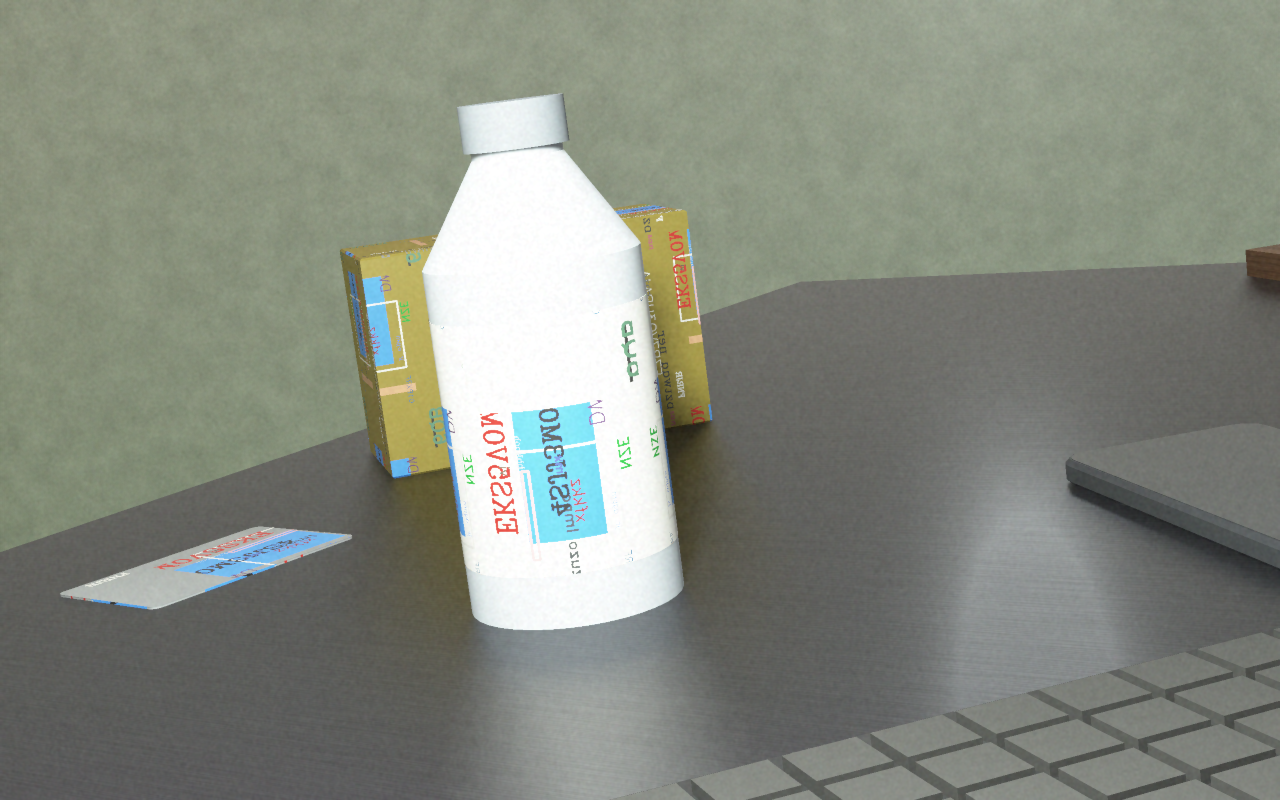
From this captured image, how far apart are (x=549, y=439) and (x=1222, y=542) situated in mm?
185

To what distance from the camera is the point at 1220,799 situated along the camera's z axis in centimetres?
33.2

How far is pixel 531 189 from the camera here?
0.533 metres

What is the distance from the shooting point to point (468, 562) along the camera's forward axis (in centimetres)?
55.8

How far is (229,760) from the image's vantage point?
46.8cm

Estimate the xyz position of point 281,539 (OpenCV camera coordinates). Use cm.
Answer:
(-12.6, 4.9, 69.0)

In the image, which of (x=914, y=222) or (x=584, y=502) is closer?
(x=584, y=502)

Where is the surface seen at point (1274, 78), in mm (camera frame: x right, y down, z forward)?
(1126, -570, 3478)

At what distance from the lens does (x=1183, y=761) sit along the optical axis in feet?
1.149

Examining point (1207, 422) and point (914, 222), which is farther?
point (914, 222)

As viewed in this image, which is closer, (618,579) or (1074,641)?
(1074,641)

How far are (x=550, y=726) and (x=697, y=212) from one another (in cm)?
328.1

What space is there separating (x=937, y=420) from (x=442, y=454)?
0.195 metres

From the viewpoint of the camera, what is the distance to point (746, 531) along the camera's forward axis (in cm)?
62.1

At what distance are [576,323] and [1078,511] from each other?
172 mm

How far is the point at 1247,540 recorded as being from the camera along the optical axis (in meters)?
0.520

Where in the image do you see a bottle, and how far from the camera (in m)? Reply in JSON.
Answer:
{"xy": [548, 384], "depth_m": 0.529}

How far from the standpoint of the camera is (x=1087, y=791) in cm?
34.6
